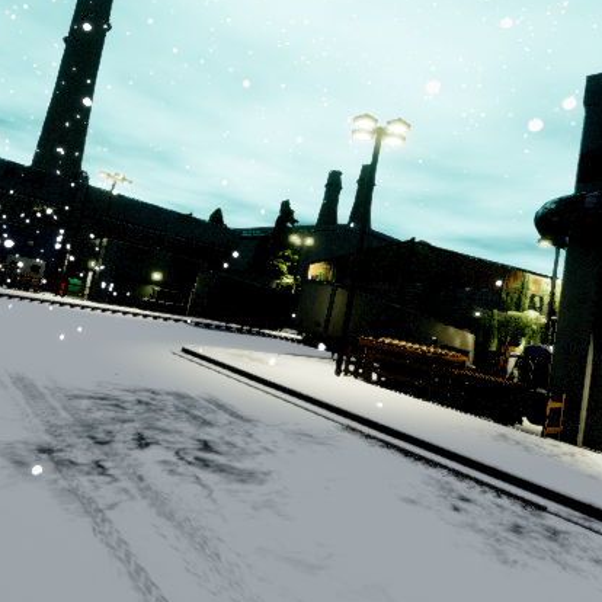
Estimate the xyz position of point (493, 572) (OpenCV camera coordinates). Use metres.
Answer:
(2.03, 2.85, 5.19)

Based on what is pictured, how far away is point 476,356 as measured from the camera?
1366 inches

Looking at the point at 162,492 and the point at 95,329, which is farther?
the point at 95,329

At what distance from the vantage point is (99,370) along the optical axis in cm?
1177

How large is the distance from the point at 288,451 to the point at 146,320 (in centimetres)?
2494

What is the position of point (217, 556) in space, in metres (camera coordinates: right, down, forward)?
(-0.78, 2.33, 4.42)

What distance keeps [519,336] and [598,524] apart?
2673 centimetres

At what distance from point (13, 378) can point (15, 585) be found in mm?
6916

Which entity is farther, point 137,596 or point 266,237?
point 266,237

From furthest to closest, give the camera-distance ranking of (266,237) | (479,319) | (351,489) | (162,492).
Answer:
(266,237) > (479,319) > (351,489) > (162,492)

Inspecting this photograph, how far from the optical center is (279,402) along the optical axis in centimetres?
1218

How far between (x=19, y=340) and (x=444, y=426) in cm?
1220

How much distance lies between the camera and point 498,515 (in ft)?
22.9

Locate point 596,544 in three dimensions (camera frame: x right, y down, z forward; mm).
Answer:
(3976, 3260, 6623)

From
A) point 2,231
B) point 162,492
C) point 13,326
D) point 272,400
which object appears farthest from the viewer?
point 2,231

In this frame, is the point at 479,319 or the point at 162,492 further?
the point at 479,319

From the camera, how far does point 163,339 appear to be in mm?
21488

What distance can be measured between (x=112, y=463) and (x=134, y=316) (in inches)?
1101

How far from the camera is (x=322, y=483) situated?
269 inches

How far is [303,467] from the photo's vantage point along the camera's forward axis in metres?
7.38

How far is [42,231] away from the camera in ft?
129

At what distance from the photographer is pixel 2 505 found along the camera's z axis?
4.50 m

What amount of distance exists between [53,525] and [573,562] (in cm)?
583
